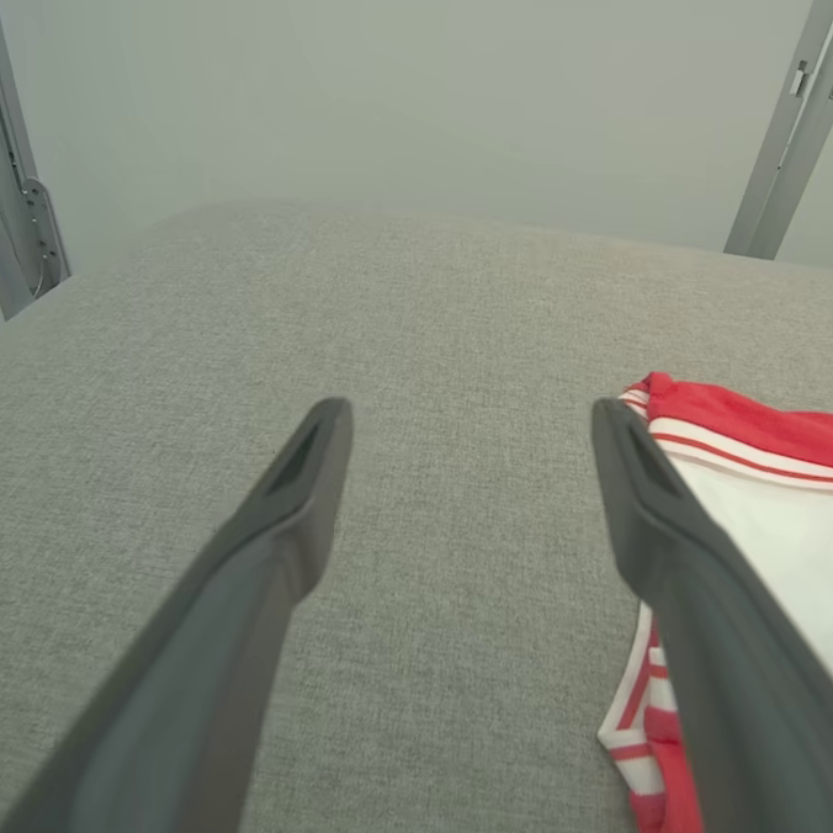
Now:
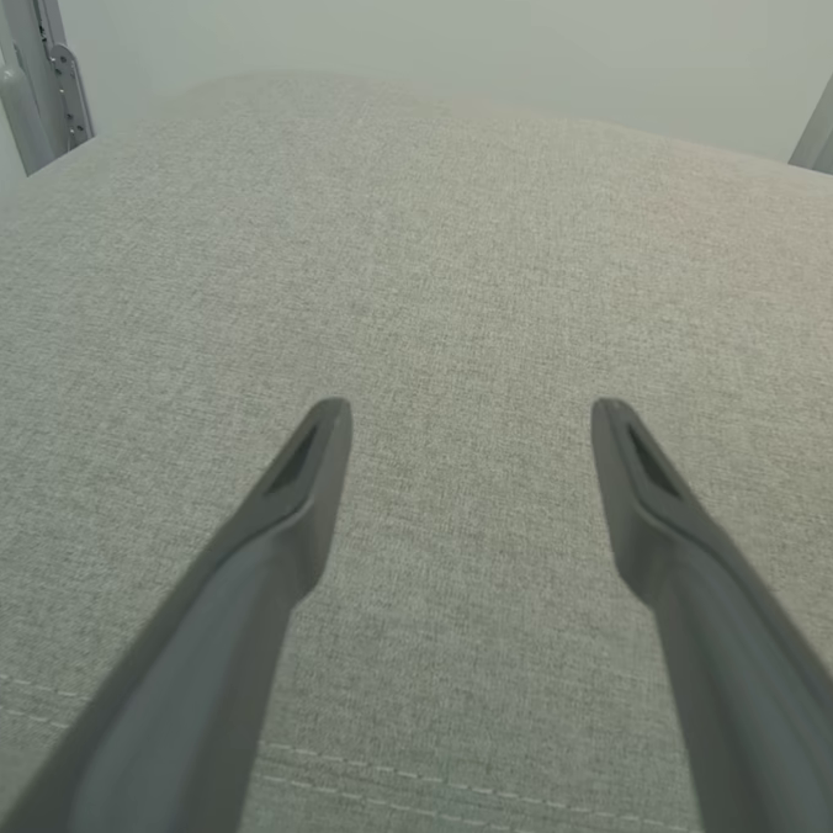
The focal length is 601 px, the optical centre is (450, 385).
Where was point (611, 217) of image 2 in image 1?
[548, 330]
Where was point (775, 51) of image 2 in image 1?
[700, 143]
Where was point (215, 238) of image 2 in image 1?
[174, 386]
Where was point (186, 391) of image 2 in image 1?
[145, 547]
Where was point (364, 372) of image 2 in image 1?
hidden
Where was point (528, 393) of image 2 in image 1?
[472, 520]
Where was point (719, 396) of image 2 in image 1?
hidden
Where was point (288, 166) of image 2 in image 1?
[245, 305]
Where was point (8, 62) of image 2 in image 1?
out of view
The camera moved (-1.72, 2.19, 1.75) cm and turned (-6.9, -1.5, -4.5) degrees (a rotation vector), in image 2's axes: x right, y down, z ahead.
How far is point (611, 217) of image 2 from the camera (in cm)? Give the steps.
Same point in image 1: (548, 330)
Lens distortion: small
Corrected for the turn = (548, 330) rotated by (6.9, 1.5, 4.5) degrees = (573, 264)
Shift in y = 264 − 217 = 47 px
Pixels from centre = 264 − 385 = -121 px
Depth = (focal length × move down − pixels from centre × move ahead) ÷ shift = (601 × 2.19 − (-121) × 1.75) ÷ 47 = (1316.19 − (-211.75)) ÷ 47 = 1527.94 ÷ 47 = 32.5 cm
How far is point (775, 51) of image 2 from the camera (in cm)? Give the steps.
Same point in image 1: (700, 143)
Lens distortion: too large to triangulate
Depth by eye ≈ 67.2 cm
